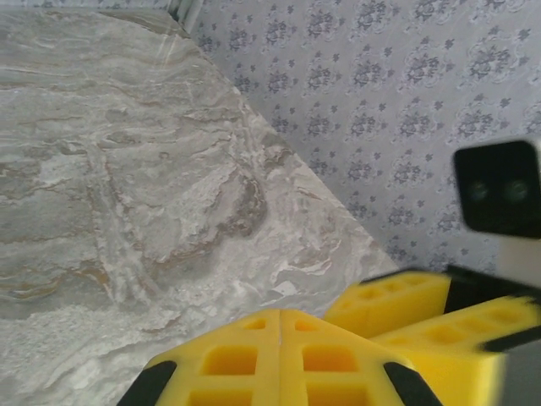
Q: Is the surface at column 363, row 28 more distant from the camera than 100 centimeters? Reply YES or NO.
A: NO
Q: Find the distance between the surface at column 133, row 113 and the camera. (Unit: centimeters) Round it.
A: 44 centimeters
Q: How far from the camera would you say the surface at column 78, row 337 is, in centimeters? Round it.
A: 28 centimeters
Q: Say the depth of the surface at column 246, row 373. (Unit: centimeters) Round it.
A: 7 centimeters
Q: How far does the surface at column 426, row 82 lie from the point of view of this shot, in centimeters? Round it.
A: 51 centimeters
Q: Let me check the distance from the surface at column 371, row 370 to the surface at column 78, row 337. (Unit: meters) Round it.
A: 0.30 meters
